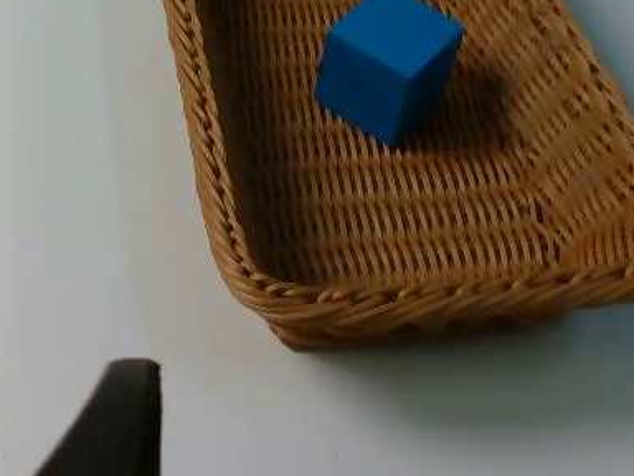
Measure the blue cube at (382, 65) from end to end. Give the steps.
Real span ≈ 6.8 cm
Edges: (352, 122), (418, 2)
Apparent span = √((418 − 352)² + (122 − 2)²) = 137 px
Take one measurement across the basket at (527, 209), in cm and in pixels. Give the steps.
Real span ≈ 19.7 cm
Edges: (189, 128), (594, 54)
Apparent span = √((594 − 189)² + (128 − 54)²) = 412 px
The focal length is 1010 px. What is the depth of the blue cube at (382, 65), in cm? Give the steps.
Depth = focal length × real span ÷ apparent span = 1010 × 6.8 ÷ 137 = 50.1 cm
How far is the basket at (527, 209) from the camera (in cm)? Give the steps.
Depth = focal length × real span ÷ apparent span = 1010 × 19.7 ÷ 412 = 48.3 cm
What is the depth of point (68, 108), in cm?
53.4
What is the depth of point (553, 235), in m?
0.48
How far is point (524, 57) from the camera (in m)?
0.52
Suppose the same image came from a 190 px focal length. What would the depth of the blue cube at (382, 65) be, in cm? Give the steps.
Depth = focal length × real span ÷ apparent span = 190 × 6.8 ÷ 137 = 9.4 cm
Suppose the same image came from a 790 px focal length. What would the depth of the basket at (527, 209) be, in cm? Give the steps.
Depth = focal length × real span ÷ apparent span = 790 × 19.7 ÷ 412 = 37.8 cm
